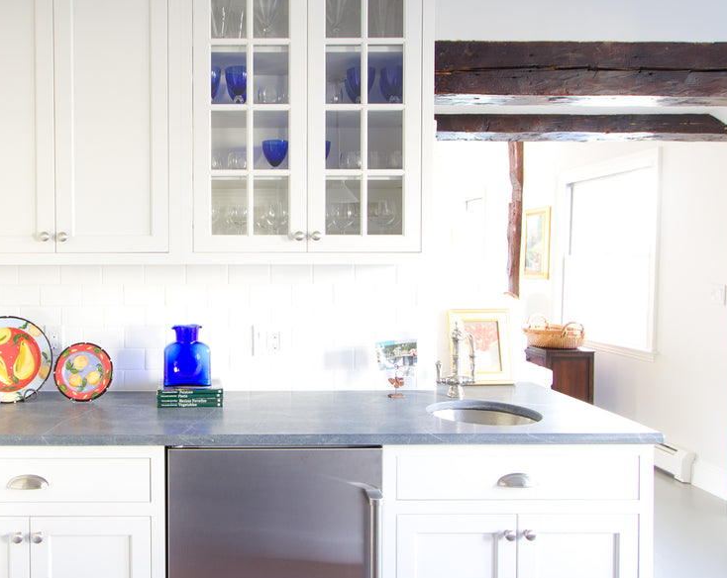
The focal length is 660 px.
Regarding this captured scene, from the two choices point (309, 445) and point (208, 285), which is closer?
point (309, 445)

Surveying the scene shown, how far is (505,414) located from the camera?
2.29 meters

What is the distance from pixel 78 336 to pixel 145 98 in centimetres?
90

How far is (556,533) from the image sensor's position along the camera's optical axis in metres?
1.84

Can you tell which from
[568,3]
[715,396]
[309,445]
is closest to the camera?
[309,445]

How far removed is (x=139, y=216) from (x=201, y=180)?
0.75ft

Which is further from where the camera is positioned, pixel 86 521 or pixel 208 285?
pixel 208 285

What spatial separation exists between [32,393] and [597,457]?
6.09ft

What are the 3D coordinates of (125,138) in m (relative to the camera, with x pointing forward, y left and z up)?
(2.15, 0.76, 0.48)

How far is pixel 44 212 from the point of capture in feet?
7.05

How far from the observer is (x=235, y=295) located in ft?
8.07

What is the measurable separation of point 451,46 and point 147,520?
6.75 ft

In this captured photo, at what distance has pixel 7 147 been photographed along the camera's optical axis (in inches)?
84.7

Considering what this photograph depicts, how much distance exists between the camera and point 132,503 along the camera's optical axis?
184 centimetres

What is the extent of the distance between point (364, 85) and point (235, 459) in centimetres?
124

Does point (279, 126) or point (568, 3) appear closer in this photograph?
point (279, 126)

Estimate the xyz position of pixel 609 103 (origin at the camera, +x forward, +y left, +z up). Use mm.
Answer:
(2875, -1073, 808)

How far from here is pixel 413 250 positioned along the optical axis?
7.09 ft

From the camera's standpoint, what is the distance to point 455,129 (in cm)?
402

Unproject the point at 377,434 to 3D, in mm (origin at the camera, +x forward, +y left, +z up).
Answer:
(1835, -41, -407)

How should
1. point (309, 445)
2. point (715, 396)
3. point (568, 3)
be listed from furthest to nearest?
point (715, 396) → point (568, 3) → point (309, 445)

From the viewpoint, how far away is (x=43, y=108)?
84.2 inches

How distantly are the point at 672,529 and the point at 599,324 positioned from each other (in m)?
2.20
